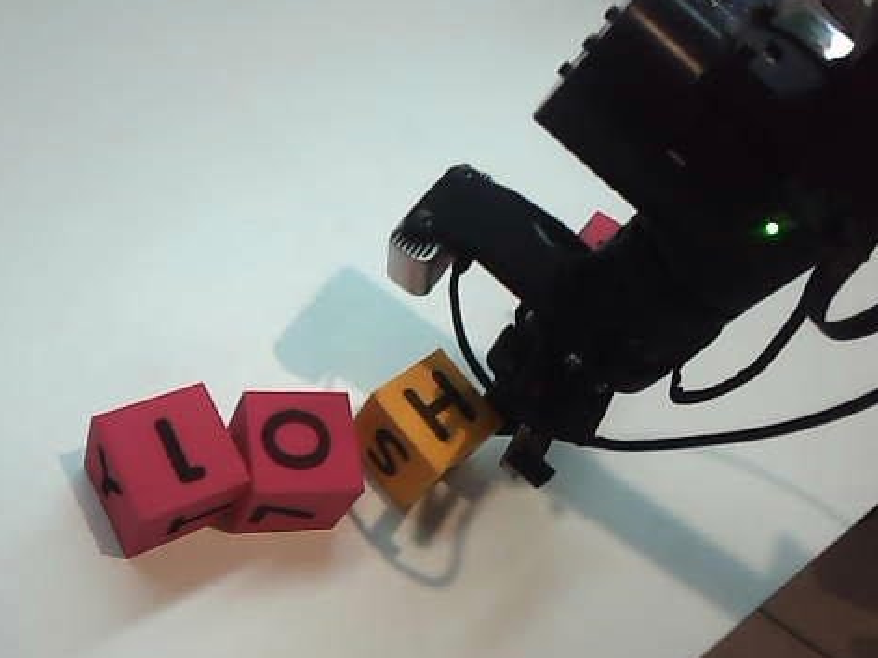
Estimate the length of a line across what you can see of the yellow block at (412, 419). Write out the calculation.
Real span ~ 4.7 cm
Edge pixels: (384, 386), (452, 465)
Span in the image = sqrt((452 - 384)**2 + (465 - 386)**2) = 104 px
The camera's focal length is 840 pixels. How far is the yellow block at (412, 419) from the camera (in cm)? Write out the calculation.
Distance from the camera = focal length * real span / span in the image = 840 * 4.7 / 104 = 38.0 cm
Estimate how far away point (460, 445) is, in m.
0.386
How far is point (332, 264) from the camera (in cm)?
49.3
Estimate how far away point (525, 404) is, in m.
0.371
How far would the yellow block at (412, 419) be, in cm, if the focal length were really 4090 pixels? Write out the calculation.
Distance from the camera = focal length * real span / span in the image = 4090 * 4.7 / 104 = 184.8 cm
